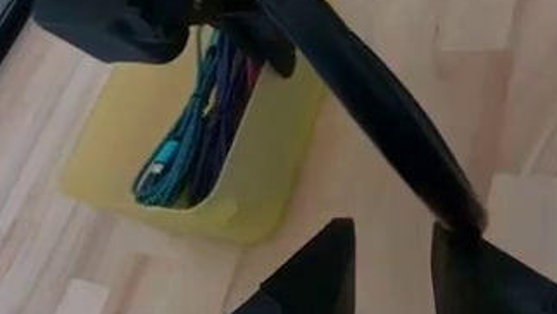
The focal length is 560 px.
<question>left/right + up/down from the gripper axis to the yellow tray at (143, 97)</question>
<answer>left 15.4 centimetres, down 4.1 centimetres</answer>
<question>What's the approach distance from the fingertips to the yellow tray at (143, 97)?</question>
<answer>approx. 28.1 centimetres</answer>
